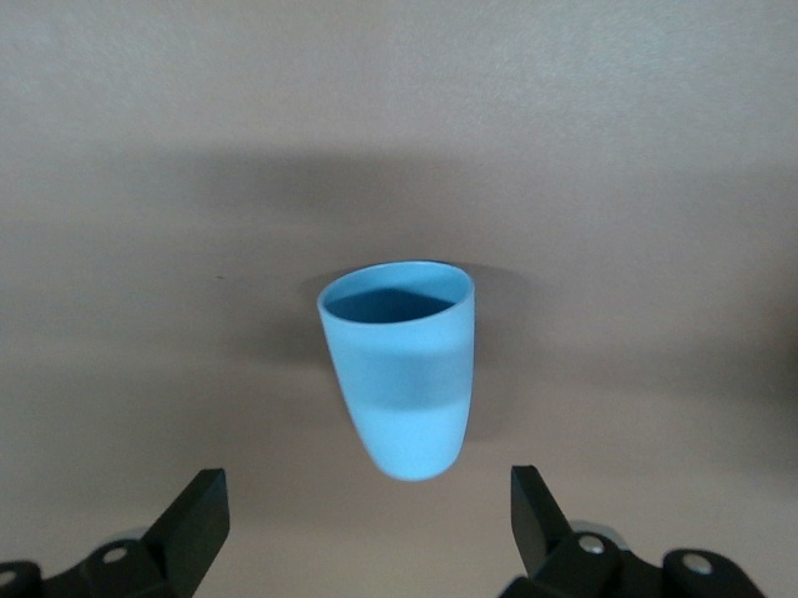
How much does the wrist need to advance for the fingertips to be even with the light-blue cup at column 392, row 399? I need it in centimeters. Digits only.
7.8
